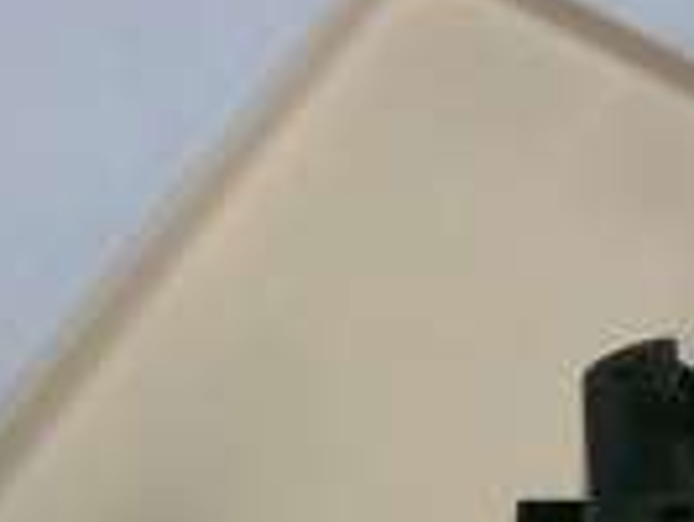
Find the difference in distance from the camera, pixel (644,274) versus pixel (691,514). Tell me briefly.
10.2in.

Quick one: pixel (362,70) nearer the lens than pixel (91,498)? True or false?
false

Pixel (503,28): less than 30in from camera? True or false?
true

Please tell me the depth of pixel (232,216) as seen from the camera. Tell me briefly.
Depth: 12.6in.

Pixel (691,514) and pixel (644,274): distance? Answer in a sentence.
They're about 10.6in apart.

